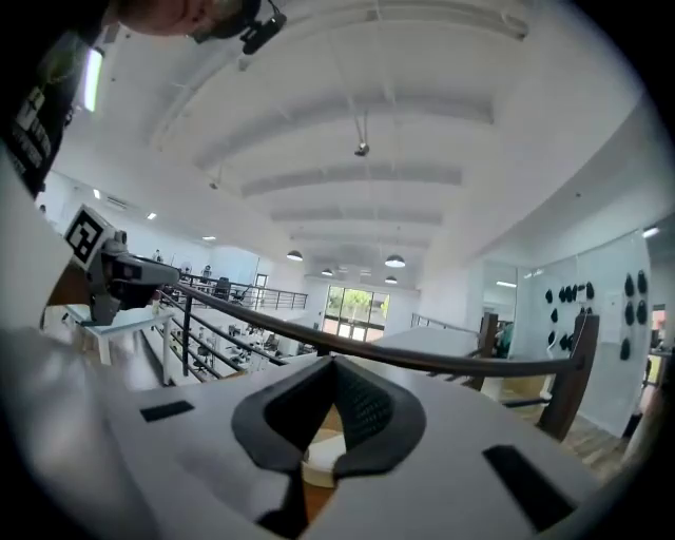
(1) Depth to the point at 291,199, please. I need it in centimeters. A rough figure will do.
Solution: 405 cm
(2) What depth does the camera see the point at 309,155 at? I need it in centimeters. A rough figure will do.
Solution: 255 cm
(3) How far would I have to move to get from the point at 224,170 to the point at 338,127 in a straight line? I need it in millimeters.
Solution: 2817 mm
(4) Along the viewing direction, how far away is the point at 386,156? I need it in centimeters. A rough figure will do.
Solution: 233 cm
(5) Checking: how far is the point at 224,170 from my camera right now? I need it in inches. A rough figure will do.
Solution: 112 in
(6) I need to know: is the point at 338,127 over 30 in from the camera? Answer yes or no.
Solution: yes
